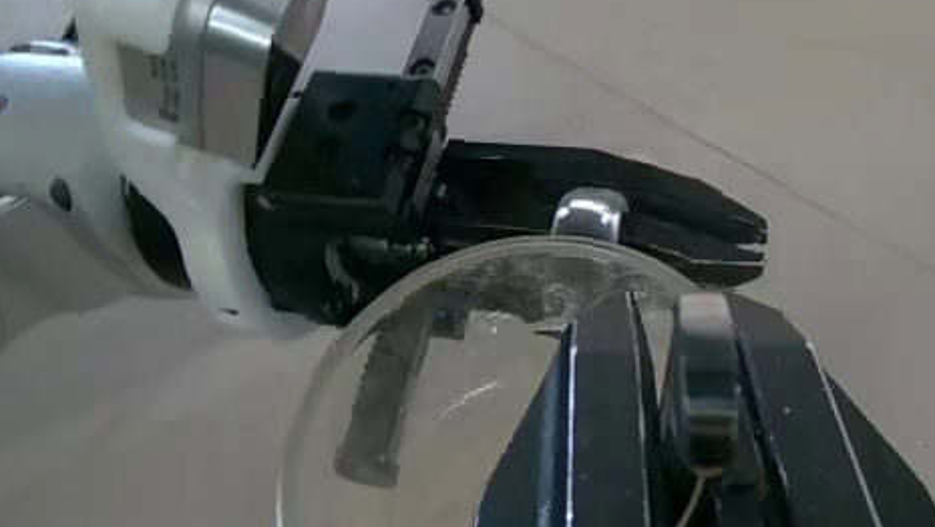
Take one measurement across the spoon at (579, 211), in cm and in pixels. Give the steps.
True size ≈ 1.4 cm
Edges: (557, 209), (621, 217)
Size in pixels = √((621 − 557)² + (217 − 209)²) = 64 px
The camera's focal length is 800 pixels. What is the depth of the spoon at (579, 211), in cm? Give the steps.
Distance = focal length × true size ÷ size in pixels = 800 × 1.4 ÷ 64 = 17.5 cm
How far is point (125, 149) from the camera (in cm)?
15.6
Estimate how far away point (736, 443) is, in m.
0.068
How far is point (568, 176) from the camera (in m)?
0.184
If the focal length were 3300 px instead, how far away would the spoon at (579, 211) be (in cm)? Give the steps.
Distance = focal length × true size ÷ size in pixels = 3300 × 1.4 ÷ 64 = 72.2 cm
